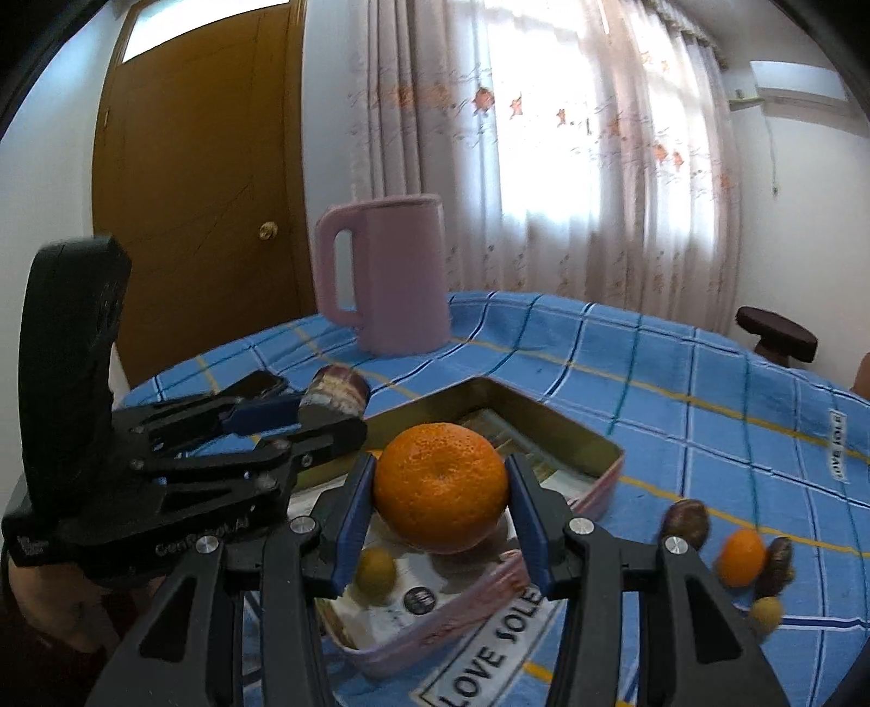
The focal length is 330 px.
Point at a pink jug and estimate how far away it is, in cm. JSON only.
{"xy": [400, 315], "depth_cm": 43.3}
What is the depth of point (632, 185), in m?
1.09
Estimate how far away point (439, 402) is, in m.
0.28
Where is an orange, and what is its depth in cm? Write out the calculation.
Position in the image: (439, 477)
Endpoints: (378, 461), (502, 514)
Size in the image = sqrt((502 - 378)^2 + (514 - 461)^2) = 135 px
Actual size ≈ 4.4 cm
Distance = focal length * actual size / size in the image = 330 * 4.4 / 135 = 10.8 cm
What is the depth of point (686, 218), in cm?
131.1
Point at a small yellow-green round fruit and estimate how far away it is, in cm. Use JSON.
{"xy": [376, 570], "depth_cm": 14.8}
